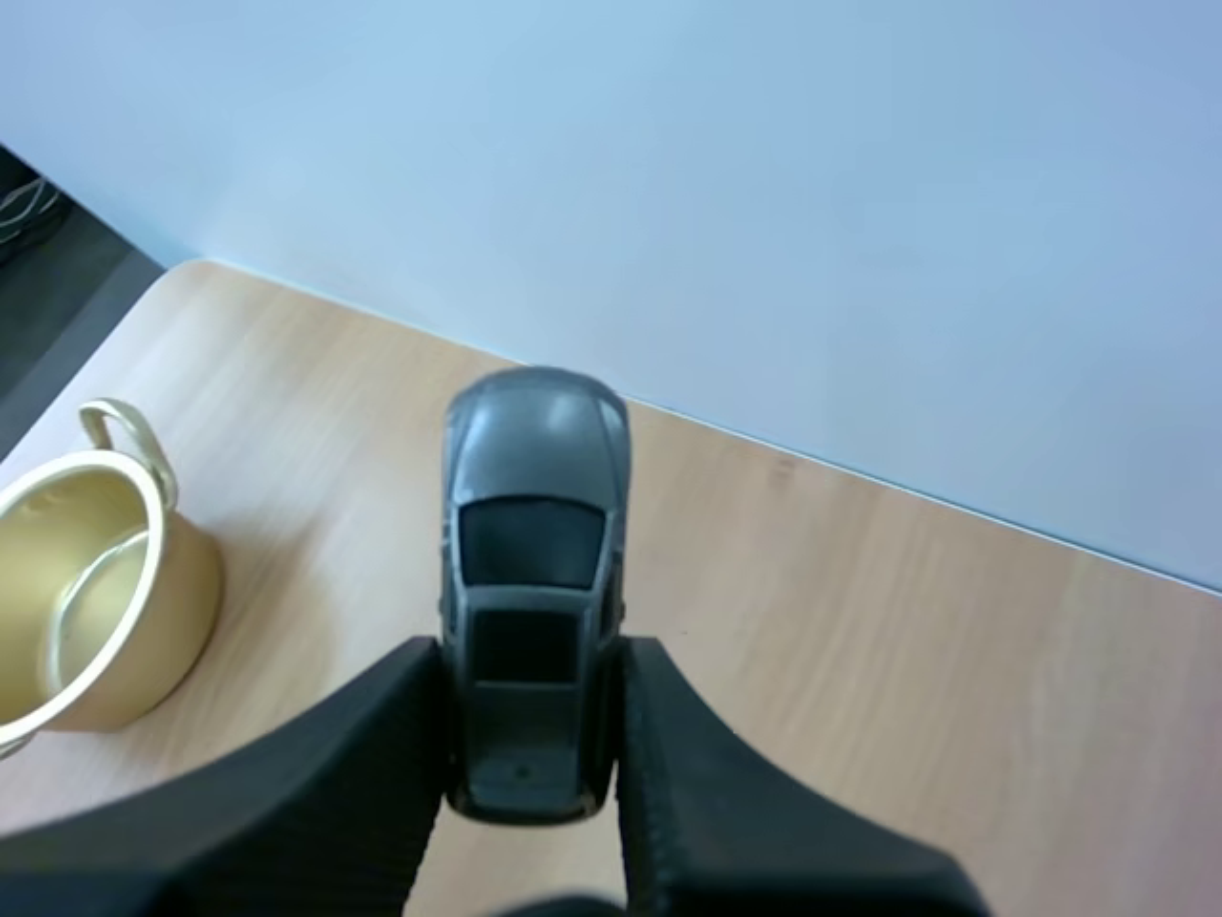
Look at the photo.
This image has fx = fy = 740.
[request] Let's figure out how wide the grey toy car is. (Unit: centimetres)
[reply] Around 2.4 cm across.
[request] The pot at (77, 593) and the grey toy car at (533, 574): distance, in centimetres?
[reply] ~48.6 cm
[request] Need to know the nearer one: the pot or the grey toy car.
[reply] It looks like the grey toy car is nearer.
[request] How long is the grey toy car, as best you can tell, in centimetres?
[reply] 6.6 cm.
